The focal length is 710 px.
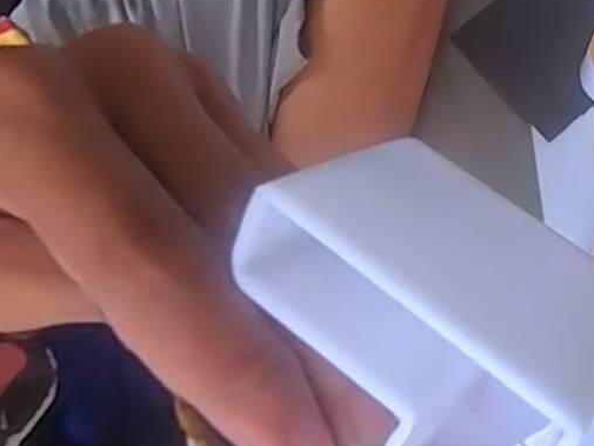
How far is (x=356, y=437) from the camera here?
0.396 ft

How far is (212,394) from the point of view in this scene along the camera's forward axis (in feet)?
0.379

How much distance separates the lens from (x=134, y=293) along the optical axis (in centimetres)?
11.8

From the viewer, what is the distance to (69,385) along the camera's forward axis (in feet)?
1.306

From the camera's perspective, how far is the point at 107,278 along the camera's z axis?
0.120 m

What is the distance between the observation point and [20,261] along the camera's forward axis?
0.497 feet

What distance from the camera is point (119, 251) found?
11.9 cm
